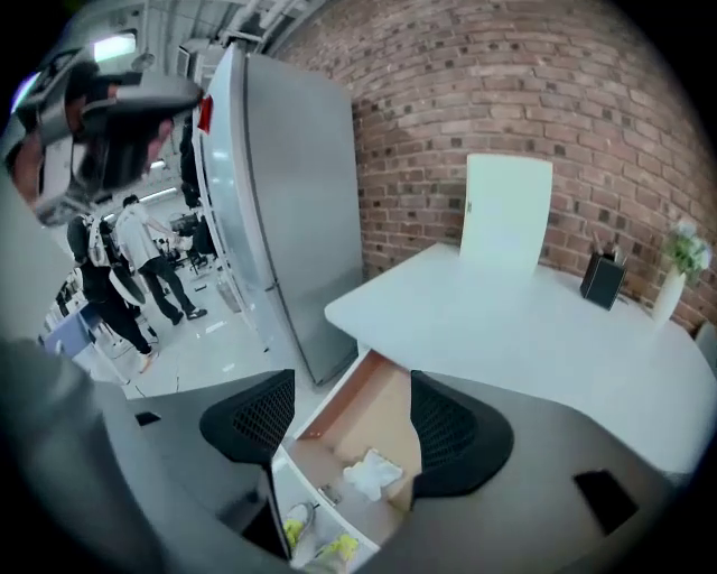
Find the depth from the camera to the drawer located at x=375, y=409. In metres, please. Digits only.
0.370
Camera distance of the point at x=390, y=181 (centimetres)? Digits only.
67.6
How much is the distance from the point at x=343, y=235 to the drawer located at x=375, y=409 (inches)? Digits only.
26.1
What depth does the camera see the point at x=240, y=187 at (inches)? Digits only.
14.6
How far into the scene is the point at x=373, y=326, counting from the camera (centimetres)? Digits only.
25.3
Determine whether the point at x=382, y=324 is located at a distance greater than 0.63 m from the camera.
No
